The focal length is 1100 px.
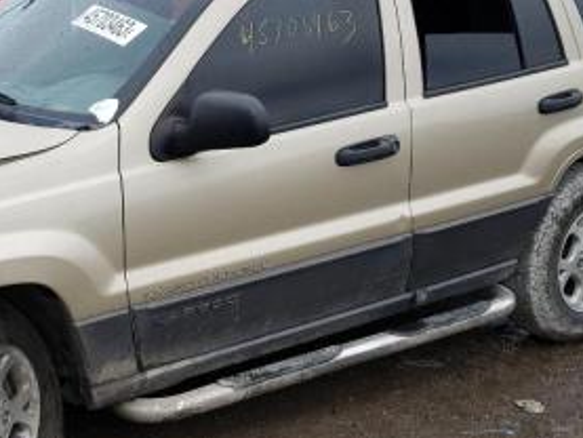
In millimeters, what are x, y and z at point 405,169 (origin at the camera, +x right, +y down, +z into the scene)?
(417, -183, 4172)

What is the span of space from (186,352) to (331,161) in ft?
2.78

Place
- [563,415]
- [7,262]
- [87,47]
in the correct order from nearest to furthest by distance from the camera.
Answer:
[7,262] < [87,47] < [563,415]

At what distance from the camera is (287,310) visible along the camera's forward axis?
3.93 metres

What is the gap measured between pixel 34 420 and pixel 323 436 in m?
1.21

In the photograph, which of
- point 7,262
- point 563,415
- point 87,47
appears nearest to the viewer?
point 7,262

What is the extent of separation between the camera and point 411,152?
418cm

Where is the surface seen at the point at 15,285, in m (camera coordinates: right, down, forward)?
(-0.82, 0.20, 3.21)

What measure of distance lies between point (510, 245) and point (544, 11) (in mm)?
985

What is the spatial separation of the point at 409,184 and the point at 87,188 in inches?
54.5

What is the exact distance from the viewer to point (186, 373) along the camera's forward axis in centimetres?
371

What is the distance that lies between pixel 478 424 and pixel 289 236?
46.6 inches

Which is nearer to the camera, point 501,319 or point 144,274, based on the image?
point 144,274

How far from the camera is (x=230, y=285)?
3.71m

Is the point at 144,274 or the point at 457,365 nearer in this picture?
the point at 144,274

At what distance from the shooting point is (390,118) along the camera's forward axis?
4105 millimetres

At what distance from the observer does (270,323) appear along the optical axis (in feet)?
12.8

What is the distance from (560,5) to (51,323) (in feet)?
8.68

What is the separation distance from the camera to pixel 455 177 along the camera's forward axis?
439cm

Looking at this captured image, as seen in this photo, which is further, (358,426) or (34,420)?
(358,426)

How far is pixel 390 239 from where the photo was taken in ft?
13.7

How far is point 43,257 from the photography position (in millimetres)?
3201

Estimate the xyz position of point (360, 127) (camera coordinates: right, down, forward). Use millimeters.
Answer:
(245, -327, 4011)
